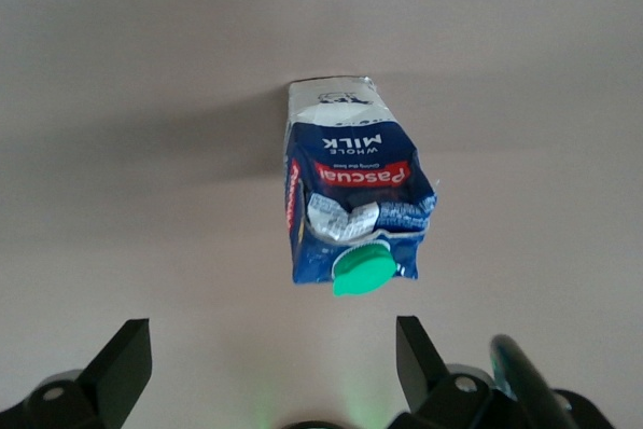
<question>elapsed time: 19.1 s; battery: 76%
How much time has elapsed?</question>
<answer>19.1 s</answer>
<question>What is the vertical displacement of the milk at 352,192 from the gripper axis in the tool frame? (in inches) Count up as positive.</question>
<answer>1.8</answer>
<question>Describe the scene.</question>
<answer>A crumpled blue and white Pascual whole milk carton with a green cap sits on a plain, pale surface. It appears upside down from the camera's view, with its cap toward the gripper. Two black gripper fingers are open at the bottom of the view.</answer>
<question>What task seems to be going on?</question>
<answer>The gripper seems to be lining up to pick up a milk carton.</answer>
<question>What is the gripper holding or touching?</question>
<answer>The gripper isn't holding or touching any object; its fingers are open and empty.</answer>
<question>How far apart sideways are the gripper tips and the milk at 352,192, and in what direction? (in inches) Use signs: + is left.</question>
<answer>-1.4</answer>
